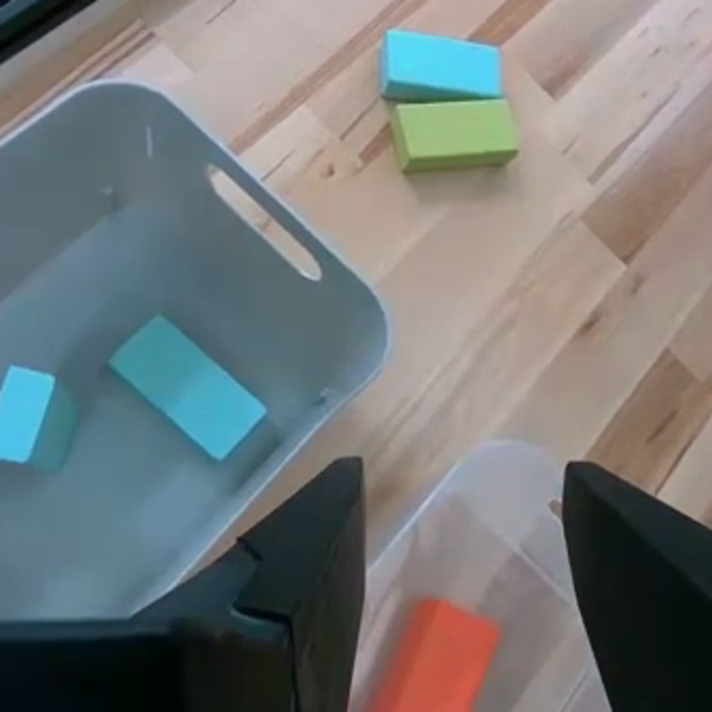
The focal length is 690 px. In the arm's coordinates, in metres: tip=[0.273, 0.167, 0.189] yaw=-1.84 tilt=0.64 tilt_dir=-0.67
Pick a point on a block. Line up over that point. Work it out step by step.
Block: at (166, 367)
Where the gripper would land: (316, 523)
Offset right in the image ~ -0.067 m
Offset up in the image ~ 0.061 m
Image right, in the arm's axes = (cos(yaw), sin(yaw)) = (cos(-1.84), sin(-1.84)) = (-0.266, -0.964)
Image up, in the arm's axes = (-sin(yaw), cos(yaw)) = (0.964, -0.266)
Move = offset right * image right + offset up * image up = -0.067 * (-0.266, -0.964) + 0.061 * (0.964, -0.266) = (0.077, 0.048) m
New position = tip + move = (0.273, 0.167) + (0.077, 0.048) = (0.350, 0.215) m
Distance to move = sqrt(0.077**2 + 0.048**2) = 0.091 m
Lined up to begin with (within 0.02 m)? 0.091 >= 0.02, so no
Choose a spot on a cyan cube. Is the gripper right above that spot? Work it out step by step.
Cyan cube: at (32, 420)
Where the gripper would land: (316, 523)
Offset right in the image ~ -0.103 m
Offset up in the image ~ 0.031 m
Image right, in the arm's axes = (cos(yaw), sin(yaw)) = (cos(-1.84), sin(-1.84)) = (-0.266, -0.964)
Image up, in the arm's axes = (-sin(yaw), cos(yaw)) = (0.964, -0.266)
Move = offset right * image right + offset up * image up = -0.103 * (-0.266, -0.964) + 0.031 * (0.964, -0.266) = (0.057, 0.091) m
New position = tip + move = (0.273, 0.167) + (0.057, 0.091) = (0.330, 0.258) m
Distance to move = sqrt(0.057**2 + 0.091**2) = 0.107 m
Lined up (within 0.02 m)? 0.107 >= 0.02, so no
